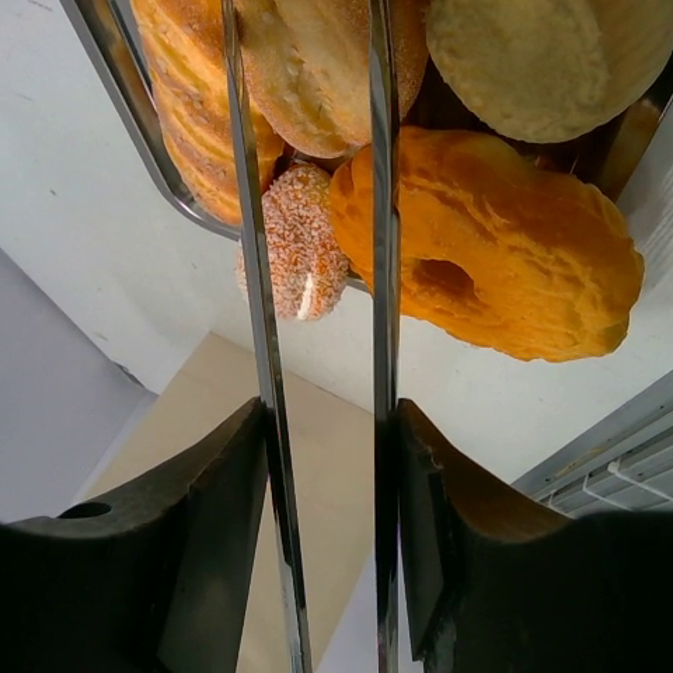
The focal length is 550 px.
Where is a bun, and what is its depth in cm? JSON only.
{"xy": [544, 69], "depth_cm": 14.1}
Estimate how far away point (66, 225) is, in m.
0.528
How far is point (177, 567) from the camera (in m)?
0.064
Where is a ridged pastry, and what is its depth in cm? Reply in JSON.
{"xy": [522, 262], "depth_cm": 18.4}
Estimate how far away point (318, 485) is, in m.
0.549
